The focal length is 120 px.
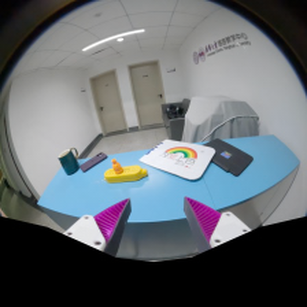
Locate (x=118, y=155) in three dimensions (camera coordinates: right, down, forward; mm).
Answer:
(-188, 13, 624)

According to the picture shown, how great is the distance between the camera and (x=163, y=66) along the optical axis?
2.779 meters

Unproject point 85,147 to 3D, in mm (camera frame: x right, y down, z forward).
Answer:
(-1835, -158, 2866)

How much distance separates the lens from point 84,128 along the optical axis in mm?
2877

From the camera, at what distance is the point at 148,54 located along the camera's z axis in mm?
2568

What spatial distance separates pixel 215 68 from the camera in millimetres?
1228

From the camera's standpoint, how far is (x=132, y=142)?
294.0 centimetres

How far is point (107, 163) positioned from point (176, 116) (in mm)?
2296

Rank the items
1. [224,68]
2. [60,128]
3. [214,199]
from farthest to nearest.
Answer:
[60,128] → [224,68] → [214,199]

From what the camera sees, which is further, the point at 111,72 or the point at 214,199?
the point at 111,72

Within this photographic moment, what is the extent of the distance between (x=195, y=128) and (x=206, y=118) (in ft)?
0.359

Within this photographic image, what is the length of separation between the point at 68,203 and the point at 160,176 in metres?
0.397

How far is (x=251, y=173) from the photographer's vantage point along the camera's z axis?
1.120ft

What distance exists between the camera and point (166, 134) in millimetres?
2944

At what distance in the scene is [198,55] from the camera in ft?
5.129

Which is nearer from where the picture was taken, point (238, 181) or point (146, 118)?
point (238, 181)

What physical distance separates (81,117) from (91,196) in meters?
3.160

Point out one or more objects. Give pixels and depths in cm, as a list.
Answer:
- dark tablet-like slab (226, 156): 44.3 cm
- grey covered chair (220, 120): 74.0 cm
- light blue table (164, 192): 36.5 cm
